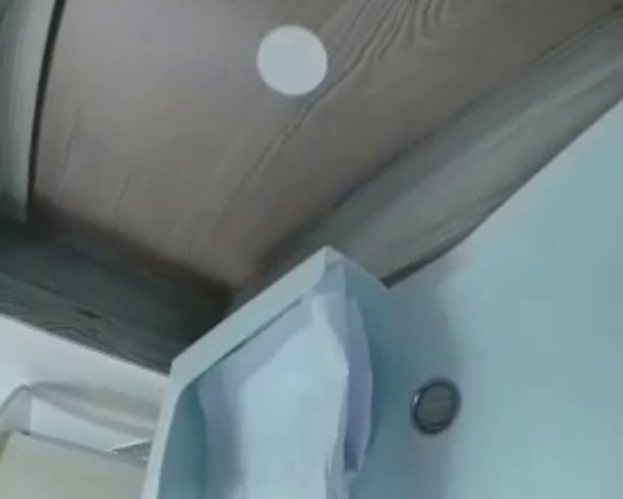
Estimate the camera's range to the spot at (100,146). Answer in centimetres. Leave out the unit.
30.1
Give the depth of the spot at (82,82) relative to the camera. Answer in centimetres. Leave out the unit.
25.4
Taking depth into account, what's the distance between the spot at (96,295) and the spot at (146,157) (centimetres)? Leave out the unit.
17.7
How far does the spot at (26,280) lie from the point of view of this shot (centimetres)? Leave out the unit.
31.5
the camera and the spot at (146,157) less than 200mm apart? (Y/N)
N
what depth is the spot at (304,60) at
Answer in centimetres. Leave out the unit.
25.1
